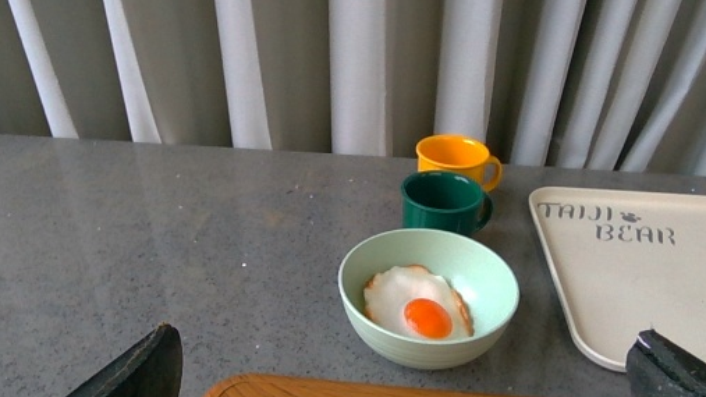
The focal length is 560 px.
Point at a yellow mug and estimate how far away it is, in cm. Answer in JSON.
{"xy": [457, 153], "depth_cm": 61.3}
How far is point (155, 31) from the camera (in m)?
0.64
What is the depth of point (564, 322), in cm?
45.5
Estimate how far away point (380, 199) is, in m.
0.62
